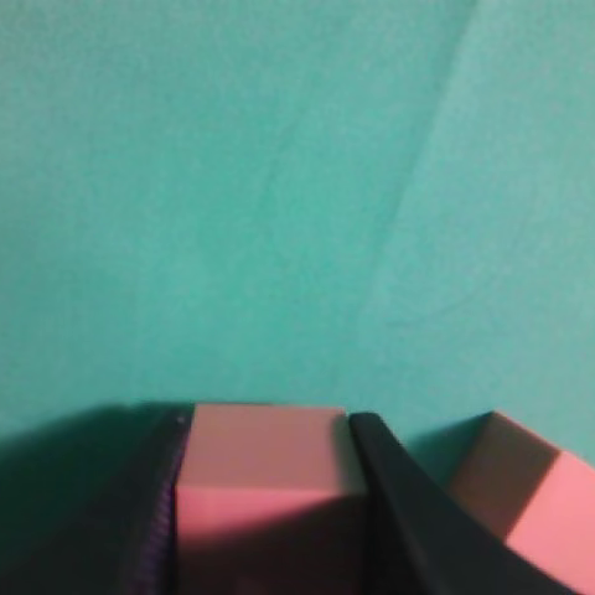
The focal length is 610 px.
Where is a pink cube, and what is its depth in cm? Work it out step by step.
Position in the image: (270, 489)
Edge pixels: (176, 499), (365, 499)
Span in the image = 365 - 176 = 189 px
True span ≈ 2.9 cm
Depth = focal length · true span / span in the image = 610 · 2.9 / 189 = 9.4 cm
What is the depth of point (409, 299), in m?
0.142
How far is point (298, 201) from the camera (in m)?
0.140
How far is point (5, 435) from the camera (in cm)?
13.9
